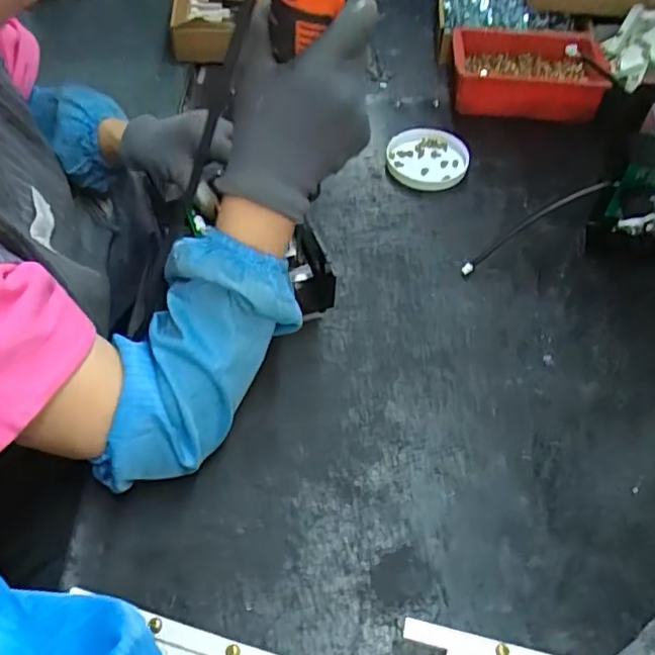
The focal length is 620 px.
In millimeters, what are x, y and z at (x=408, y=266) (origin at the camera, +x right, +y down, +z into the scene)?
(91, -69, 698)

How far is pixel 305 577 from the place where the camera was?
0.48m

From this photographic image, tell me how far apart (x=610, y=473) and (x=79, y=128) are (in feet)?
2.07

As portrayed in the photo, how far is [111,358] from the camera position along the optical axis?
1.450 ft

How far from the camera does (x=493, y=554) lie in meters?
0.49

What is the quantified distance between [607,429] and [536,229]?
0.23 metres

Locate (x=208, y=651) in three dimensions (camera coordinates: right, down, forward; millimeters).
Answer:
(-77, 210, 404)

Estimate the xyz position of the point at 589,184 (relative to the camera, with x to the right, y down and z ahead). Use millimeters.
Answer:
(279, -152, 661)

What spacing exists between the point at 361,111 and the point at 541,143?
46.4 cm

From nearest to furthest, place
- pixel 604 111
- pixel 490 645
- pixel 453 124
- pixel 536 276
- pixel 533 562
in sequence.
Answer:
pixel 490 645 → pixel 533 562 → pixel 536 276 → pixel 604 111 → pixel 453 124

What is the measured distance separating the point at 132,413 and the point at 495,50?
0.82m

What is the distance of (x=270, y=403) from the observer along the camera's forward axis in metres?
0.58

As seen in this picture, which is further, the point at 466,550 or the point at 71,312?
the point at 466,550

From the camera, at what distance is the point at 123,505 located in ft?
1.67

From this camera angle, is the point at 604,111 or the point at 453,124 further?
the point at 453,124

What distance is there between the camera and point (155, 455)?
460 millimetres

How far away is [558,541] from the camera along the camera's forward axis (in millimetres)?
498

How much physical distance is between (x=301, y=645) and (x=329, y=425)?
0.594ft

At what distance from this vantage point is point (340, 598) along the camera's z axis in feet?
1.55

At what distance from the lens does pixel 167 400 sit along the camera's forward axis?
1.476 ft

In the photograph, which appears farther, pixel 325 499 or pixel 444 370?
pixel 444 370

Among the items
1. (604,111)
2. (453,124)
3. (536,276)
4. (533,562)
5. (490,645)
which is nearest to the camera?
(490,645)
